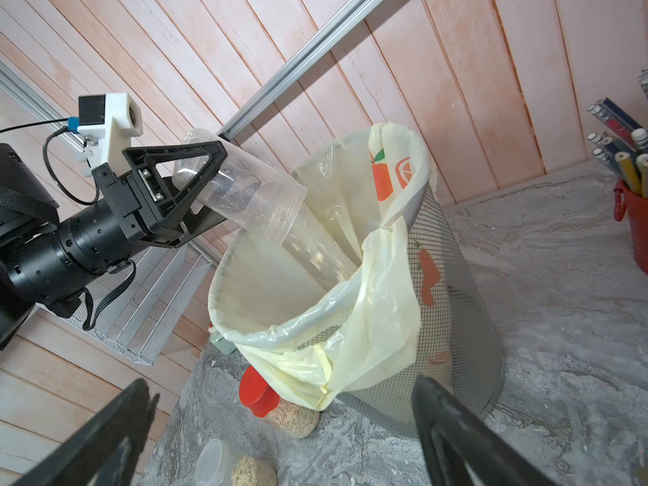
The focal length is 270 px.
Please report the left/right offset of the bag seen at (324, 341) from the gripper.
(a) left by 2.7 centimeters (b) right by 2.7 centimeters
b
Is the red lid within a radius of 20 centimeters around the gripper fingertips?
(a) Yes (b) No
b
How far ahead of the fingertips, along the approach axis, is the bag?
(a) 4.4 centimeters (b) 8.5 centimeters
b
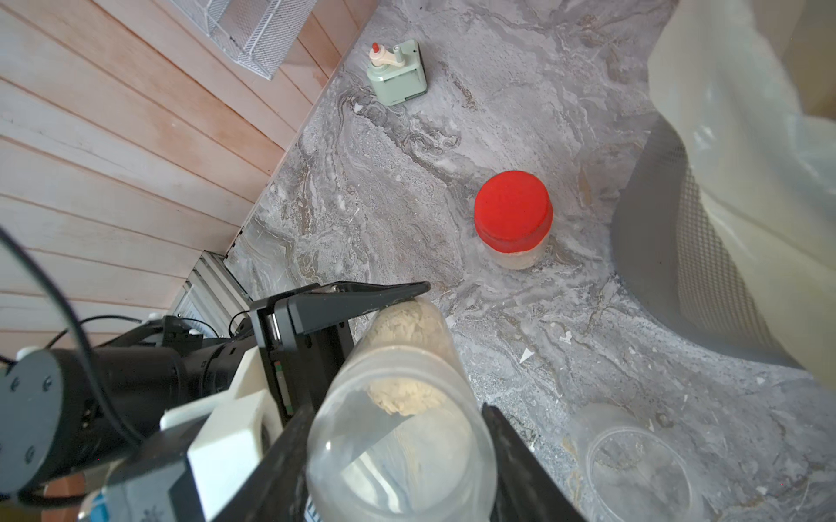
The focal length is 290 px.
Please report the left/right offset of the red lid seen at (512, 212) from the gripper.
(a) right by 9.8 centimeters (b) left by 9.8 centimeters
a
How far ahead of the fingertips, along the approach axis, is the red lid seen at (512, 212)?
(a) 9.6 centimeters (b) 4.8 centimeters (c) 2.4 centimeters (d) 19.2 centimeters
d
